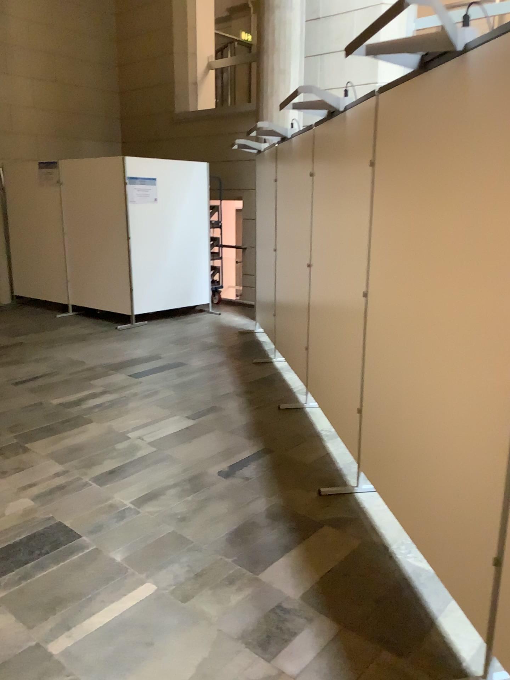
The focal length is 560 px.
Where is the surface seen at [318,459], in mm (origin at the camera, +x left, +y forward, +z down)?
(-367, 3312, 713)

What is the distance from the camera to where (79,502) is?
9.25 ft

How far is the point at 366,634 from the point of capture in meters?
1.98

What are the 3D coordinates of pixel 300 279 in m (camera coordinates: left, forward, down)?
(-0.33, 4.20, -0.44)

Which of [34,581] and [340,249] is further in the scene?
[340,249]

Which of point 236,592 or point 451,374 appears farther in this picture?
point 236,592

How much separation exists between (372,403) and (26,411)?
252 cm

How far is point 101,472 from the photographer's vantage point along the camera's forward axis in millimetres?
3125

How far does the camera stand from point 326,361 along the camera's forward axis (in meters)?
3.50

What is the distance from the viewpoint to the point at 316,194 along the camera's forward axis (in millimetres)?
3650

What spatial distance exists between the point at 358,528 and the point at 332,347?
3.65 feet

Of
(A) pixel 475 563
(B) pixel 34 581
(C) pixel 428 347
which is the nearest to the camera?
(A) pixel 475 563

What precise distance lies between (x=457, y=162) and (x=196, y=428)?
2500 mm

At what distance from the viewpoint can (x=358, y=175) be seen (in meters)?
2.79

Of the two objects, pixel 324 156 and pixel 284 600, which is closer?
pixel 284 600

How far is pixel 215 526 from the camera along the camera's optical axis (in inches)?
104

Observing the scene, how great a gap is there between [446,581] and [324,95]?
2.40 metres

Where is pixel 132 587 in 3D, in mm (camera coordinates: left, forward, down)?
(485, 2223, 980)

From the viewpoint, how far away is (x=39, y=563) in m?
2.36

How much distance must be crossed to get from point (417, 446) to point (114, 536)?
1392 mm

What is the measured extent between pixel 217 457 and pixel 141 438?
568 mm

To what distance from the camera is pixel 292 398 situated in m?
4.34

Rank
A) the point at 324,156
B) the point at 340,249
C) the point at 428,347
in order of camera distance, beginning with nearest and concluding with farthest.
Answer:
the point at 428,347 < the point at 340,249 < the point at 324,156
